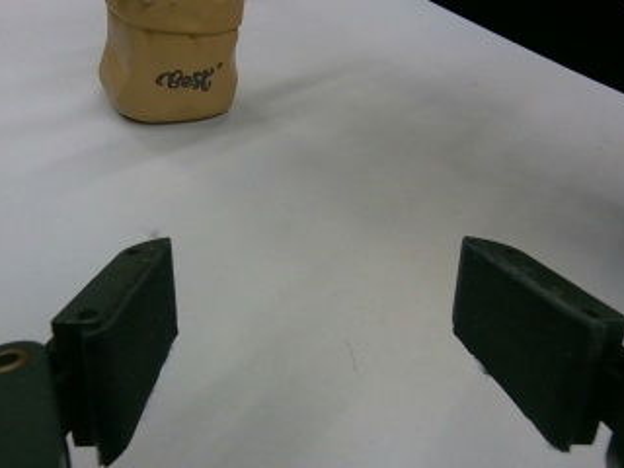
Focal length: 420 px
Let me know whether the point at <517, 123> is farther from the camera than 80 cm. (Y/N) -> N
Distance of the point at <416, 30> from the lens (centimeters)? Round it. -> 47 cm
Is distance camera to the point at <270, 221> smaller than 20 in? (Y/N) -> Y
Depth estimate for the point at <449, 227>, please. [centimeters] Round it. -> 25 cm
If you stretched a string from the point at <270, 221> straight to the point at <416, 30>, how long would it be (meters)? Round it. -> 0.36 m
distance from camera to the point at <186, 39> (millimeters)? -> 219 mm
